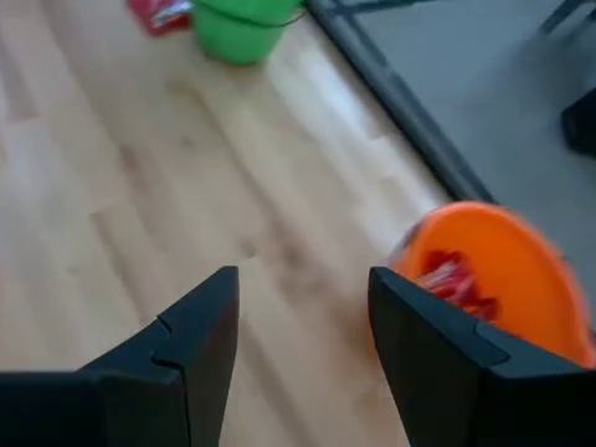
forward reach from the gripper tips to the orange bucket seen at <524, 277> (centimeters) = 23.5
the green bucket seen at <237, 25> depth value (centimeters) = 45.6
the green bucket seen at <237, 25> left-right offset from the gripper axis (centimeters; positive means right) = -5.5
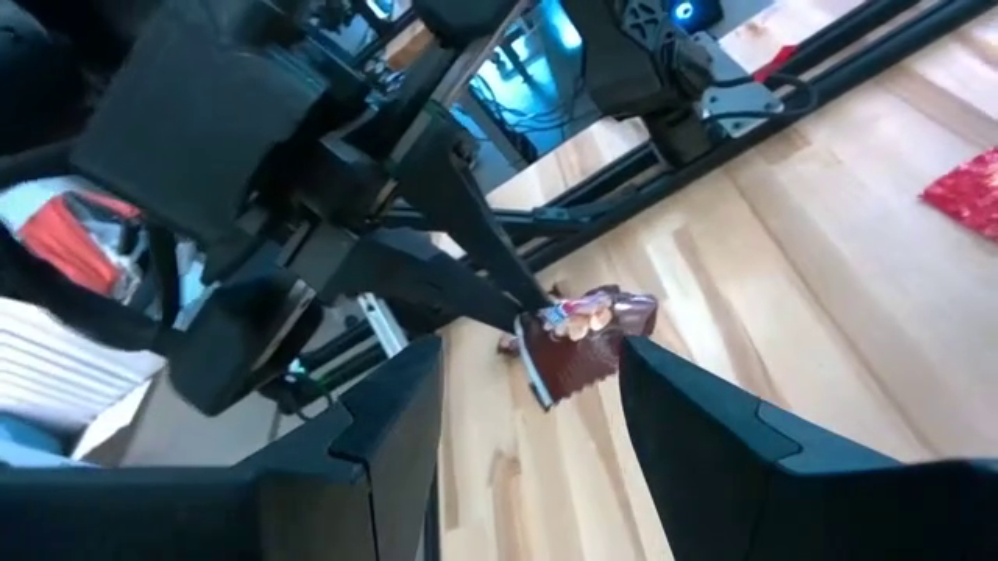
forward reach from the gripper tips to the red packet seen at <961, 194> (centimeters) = 25.1
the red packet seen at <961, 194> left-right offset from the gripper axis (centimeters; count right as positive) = 31.0
